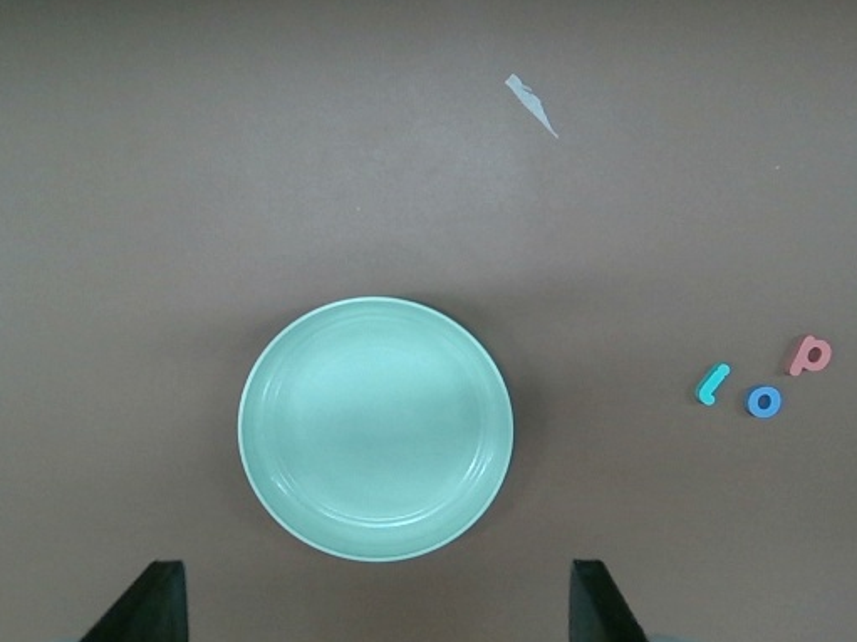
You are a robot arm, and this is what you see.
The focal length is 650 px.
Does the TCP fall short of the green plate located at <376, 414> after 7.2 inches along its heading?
Yes.

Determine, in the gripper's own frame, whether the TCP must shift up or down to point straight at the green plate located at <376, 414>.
It's down.

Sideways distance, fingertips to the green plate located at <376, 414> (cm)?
From here, 2.3 centimetres left.

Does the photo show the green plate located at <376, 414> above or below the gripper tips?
The green plate located at <376, 414> appears above the gripper tips in the photo.

